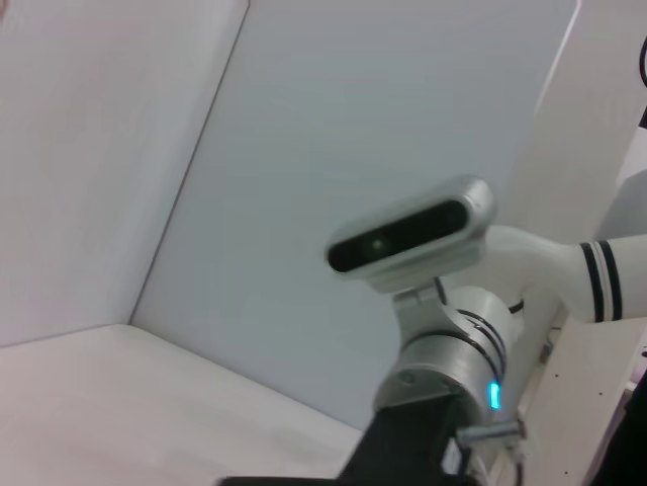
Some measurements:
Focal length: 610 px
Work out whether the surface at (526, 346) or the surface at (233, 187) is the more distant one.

The surface at (526, 346).

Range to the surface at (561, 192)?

1.66 m.

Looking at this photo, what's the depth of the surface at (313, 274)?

0.80 m.

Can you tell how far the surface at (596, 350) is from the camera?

1.74 m.

